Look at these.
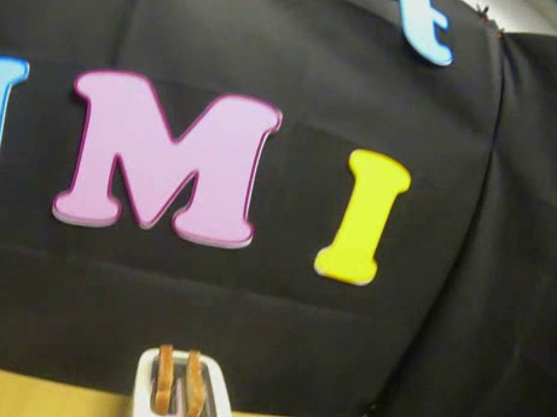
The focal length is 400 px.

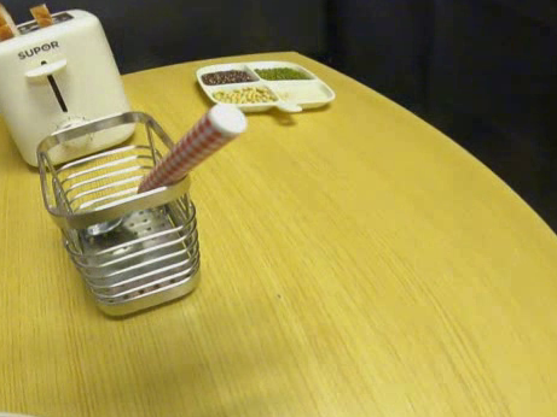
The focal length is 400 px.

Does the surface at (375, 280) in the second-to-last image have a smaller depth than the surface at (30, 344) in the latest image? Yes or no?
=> No
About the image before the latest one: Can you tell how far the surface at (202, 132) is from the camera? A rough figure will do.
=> 64 centimeters
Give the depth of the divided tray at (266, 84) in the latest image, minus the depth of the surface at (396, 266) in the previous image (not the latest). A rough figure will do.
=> -38 centimeters
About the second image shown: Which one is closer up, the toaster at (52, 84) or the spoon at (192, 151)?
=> The spoon
